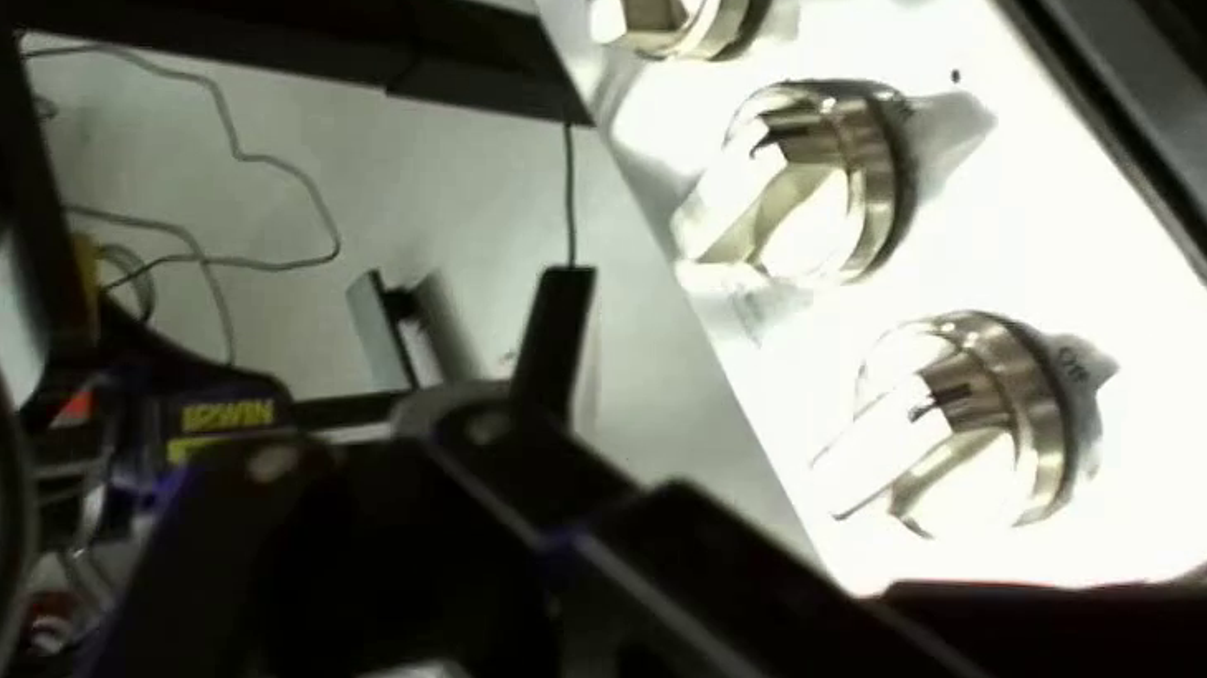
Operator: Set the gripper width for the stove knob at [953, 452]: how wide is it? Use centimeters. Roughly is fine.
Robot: 5
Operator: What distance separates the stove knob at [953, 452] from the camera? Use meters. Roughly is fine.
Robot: 0.25
